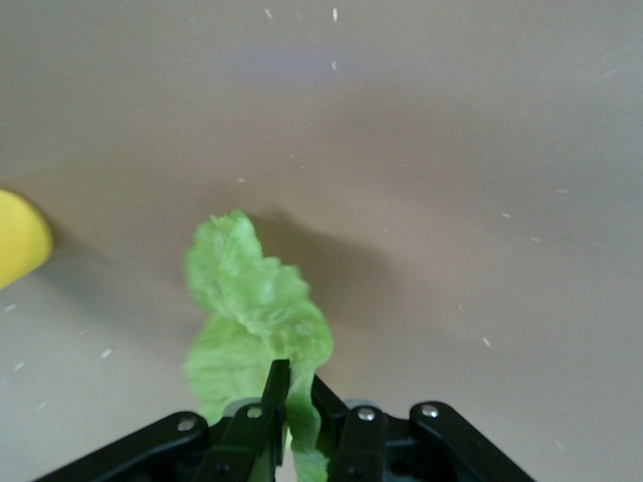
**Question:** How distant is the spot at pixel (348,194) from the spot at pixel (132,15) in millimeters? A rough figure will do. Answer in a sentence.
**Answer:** That's roughly 106 millimeters.

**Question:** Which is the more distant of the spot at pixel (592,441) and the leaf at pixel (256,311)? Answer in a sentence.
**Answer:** The spot at pixel (592,441) is deeper.

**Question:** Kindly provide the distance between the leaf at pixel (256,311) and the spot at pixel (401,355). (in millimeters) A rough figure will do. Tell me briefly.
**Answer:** Estimated: 79 millimeters.

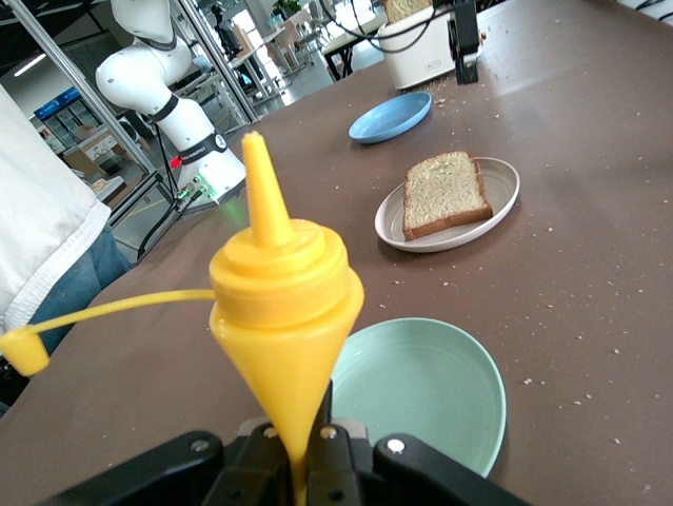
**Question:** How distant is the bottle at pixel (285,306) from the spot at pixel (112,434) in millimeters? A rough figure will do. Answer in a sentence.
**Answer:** That's roughly 557 millimeters.

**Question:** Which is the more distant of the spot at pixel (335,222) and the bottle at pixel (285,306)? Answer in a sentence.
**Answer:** The spot at pixel (335,222) is deeper.

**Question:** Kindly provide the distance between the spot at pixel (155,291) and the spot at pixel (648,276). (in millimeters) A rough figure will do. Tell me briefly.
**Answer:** Estimated: 796 millimeters.

